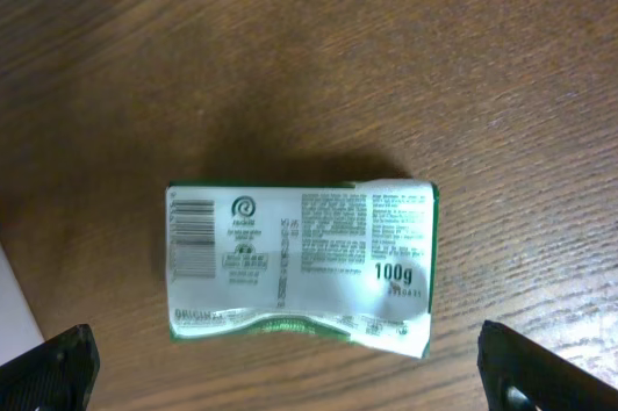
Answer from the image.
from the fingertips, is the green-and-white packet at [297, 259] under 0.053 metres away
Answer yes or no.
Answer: yes
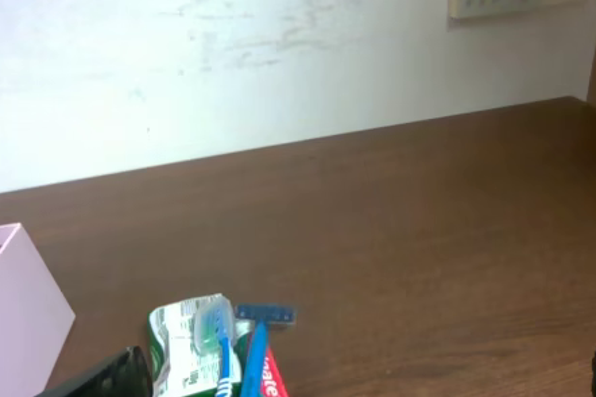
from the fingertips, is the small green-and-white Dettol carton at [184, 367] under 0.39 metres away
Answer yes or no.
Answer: yes
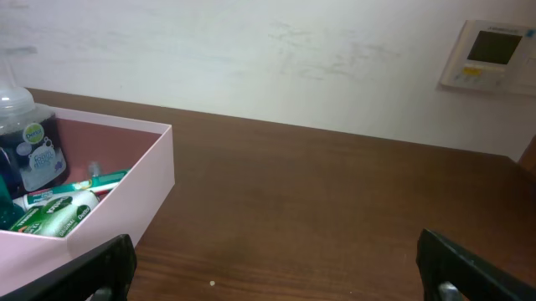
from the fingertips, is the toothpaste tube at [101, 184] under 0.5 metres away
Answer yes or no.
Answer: yes
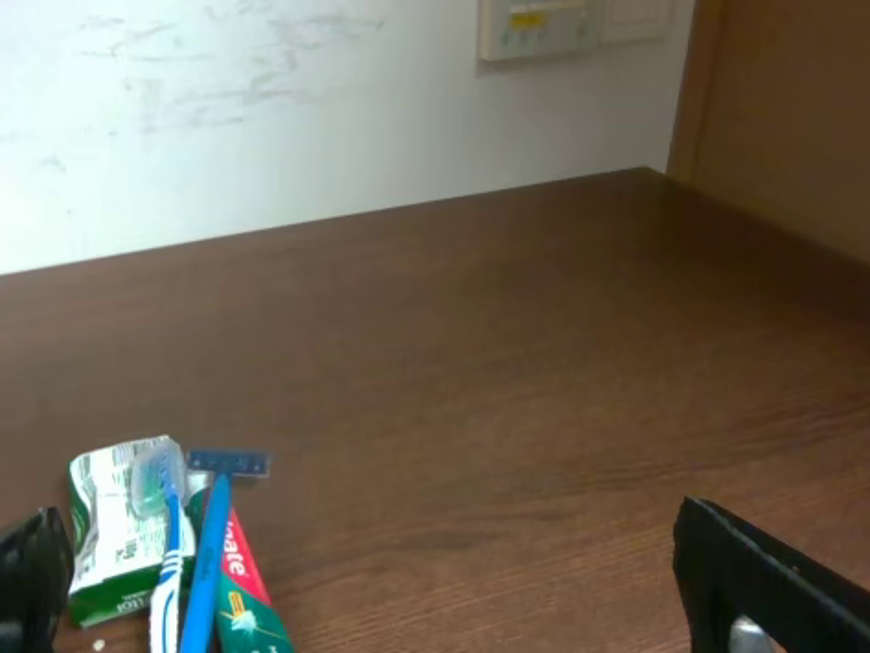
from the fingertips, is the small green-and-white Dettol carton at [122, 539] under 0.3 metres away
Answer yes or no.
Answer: yes
